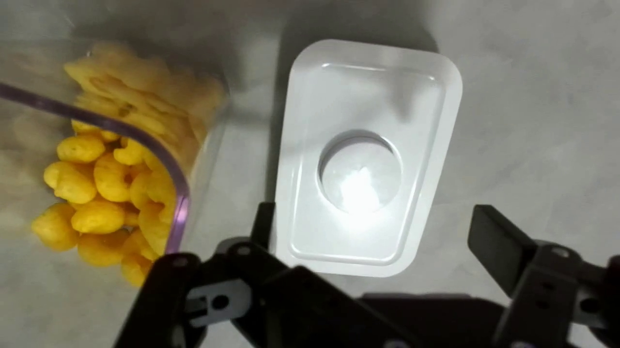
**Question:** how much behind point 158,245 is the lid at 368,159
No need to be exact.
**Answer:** Roughly 2 inches farther from the camera.

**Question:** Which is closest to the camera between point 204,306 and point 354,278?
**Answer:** Point 204,306 is closer to the camera.

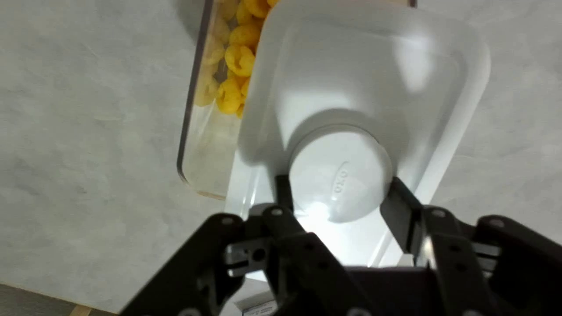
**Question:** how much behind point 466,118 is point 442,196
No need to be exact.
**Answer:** Roughly 10 inches farther from the camera.

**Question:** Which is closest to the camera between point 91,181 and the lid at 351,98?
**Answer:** The lid at 351,98 is closer to the camera.

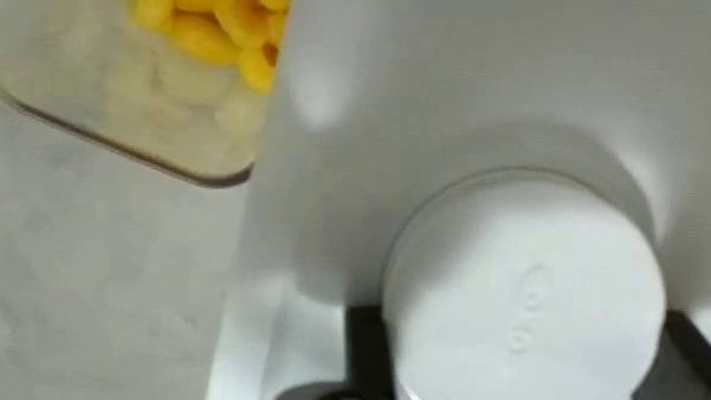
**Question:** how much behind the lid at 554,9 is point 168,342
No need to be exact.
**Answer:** Roughly 13 inches farther from the camera.

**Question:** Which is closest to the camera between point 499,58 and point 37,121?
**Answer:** Point 499,58 is closer to the camera.

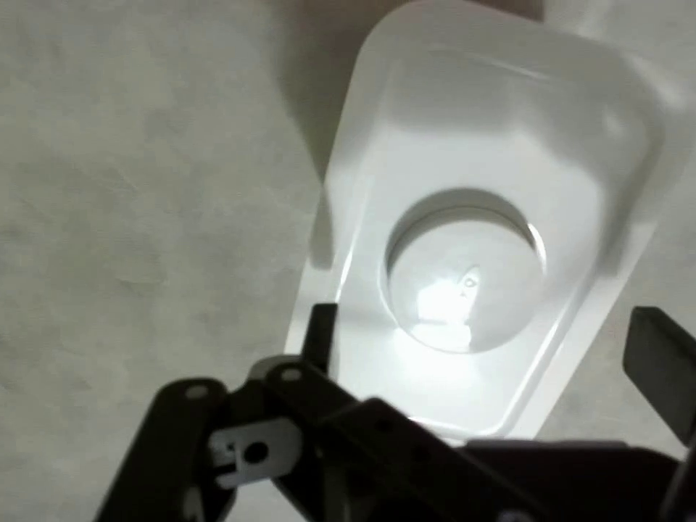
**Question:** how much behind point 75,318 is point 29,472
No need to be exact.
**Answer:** Roughly 3 inches farther from the camera.

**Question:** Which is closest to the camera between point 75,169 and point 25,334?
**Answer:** Point 75,169 is closer to the camera.

